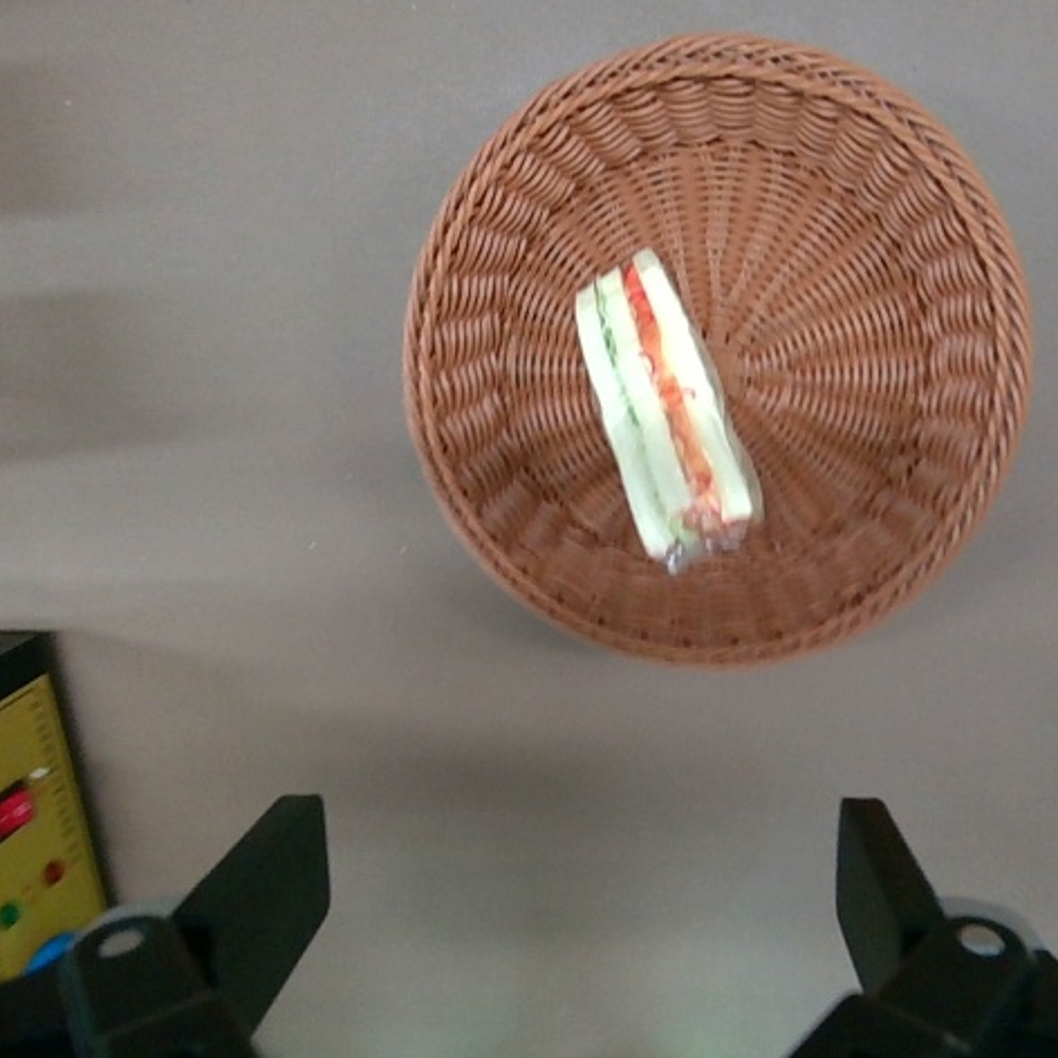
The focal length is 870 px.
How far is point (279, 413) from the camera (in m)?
0.478
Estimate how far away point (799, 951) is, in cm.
56.5
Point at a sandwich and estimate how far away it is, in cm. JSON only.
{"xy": [664, 406], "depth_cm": 36.9}
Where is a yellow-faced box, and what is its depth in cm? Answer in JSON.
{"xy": [10, 823], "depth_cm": 49.2}
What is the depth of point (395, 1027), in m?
0.601
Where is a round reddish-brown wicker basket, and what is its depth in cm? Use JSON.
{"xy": [873, 229], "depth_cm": 42.3}
